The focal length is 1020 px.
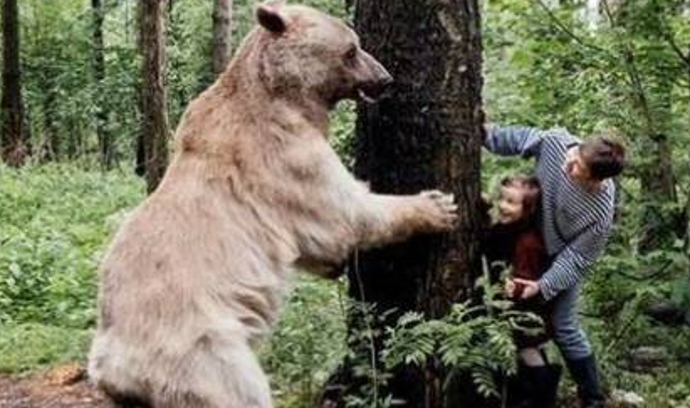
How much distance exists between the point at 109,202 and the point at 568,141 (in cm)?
1217

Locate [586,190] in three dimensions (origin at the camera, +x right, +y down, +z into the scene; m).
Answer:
(1.29, -0.07, 5.54)

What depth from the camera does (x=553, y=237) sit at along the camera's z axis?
5637 millimetres

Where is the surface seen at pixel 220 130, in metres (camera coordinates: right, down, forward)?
(-0.62, -0.37, 5.07)

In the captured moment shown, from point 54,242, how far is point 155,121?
2.00 meters

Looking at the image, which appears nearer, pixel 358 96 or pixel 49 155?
pixel 358 96

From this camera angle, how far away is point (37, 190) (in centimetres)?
1741

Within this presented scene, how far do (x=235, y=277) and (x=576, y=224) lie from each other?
1944 millimetres

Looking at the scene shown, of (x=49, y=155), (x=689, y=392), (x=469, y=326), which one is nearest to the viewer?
(x=469, y=326)

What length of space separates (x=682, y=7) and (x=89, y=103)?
2027cm

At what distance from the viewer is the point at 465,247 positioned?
529 cm

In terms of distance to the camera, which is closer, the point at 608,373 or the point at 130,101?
the point at 608,373

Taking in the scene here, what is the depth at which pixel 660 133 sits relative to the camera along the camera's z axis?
6.69 m

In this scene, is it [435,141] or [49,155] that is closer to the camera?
[435,141]

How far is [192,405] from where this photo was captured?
14.3 feet

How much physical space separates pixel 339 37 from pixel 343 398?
189 centimetres

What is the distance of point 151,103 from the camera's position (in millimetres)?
12529

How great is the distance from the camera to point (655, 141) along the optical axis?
264 inches

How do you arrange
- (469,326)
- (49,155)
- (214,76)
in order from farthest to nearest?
(49,155), (214,76), (469,326)

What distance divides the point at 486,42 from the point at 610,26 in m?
1.86

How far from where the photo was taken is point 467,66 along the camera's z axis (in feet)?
17.0

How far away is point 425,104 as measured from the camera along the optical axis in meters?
5.15

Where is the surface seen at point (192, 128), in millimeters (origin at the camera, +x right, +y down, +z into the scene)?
(-773, -382, 5142)
